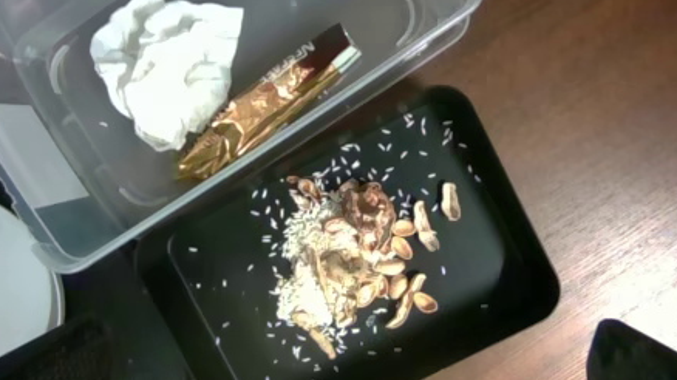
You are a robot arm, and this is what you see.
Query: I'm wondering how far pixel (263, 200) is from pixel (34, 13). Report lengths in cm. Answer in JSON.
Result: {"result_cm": 21.5}
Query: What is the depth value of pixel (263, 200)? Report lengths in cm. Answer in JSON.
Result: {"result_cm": 39.9}
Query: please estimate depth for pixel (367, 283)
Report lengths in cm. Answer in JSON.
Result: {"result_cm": 39.7}
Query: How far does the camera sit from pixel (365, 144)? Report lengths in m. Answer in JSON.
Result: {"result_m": 0.391}
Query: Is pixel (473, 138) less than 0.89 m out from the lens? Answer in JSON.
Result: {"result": true}
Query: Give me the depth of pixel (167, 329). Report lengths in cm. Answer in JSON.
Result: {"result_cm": 39.8}
